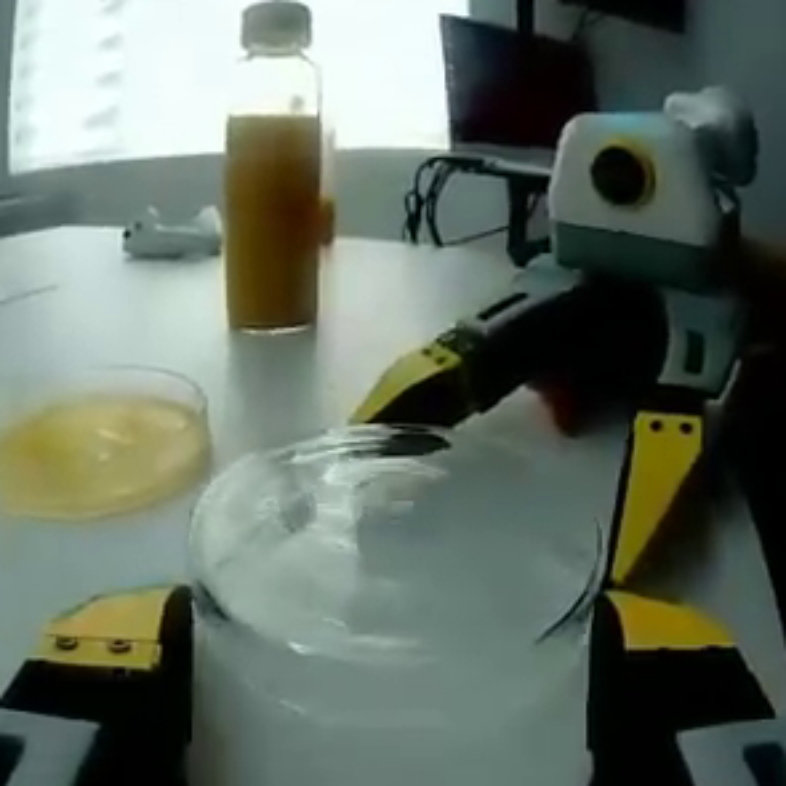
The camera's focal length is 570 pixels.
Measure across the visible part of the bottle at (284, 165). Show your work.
Actual span ~ 6.3 cm
Edge pixels: (227, 165), (321, 165)
Span in pixels = 321 - 227 = 94 px
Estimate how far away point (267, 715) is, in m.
0.107
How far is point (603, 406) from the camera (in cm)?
26.0
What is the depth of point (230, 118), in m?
0.346
